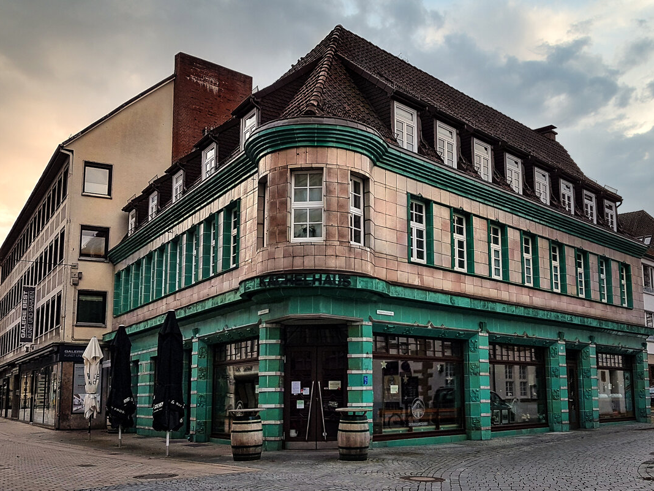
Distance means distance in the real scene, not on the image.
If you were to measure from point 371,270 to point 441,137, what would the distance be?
655cm

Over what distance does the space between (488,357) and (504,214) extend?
5059 mm

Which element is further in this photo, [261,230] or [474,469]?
[261,230]

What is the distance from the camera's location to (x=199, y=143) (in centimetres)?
2546

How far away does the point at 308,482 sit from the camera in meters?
12.5

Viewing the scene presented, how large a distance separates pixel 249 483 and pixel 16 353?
40503 mm

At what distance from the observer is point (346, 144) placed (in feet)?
60.2

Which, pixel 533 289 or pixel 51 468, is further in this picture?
pixel 533 289

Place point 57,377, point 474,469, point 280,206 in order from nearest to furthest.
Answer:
1. point 474,469
2. point 280,206
3. point 57,377

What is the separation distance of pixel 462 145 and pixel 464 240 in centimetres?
341

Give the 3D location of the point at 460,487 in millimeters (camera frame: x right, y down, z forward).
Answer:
(2278, 4107, 12179)

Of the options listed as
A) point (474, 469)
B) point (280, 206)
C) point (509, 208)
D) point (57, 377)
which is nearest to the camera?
point (474, 469)

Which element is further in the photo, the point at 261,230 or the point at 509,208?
the point at 509,208

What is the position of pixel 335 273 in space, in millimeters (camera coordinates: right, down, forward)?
(203, 676, 17548)

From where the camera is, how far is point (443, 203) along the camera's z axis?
21.9 meters

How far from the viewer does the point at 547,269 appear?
1047 inches

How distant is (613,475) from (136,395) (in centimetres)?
2128

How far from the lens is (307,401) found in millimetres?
18467

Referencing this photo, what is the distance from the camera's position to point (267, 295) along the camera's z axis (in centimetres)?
1814

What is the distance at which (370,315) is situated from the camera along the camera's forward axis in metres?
18.7

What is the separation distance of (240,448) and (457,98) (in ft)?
59.7

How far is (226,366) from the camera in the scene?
22.5 m

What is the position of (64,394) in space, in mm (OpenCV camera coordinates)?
(-12237, 6939, 33308)
